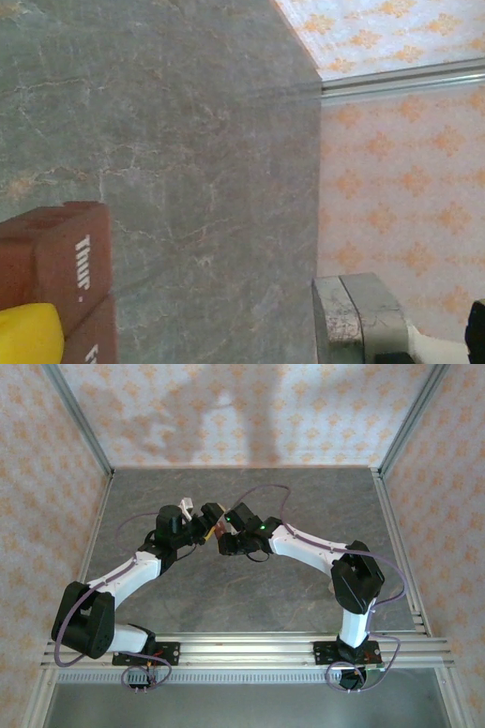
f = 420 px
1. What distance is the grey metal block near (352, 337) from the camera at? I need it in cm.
11.0
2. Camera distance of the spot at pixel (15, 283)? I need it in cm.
9.7
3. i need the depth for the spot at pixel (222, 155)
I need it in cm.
45.2
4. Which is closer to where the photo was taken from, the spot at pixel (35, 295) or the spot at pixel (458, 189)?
spot at pixel (35, 295)
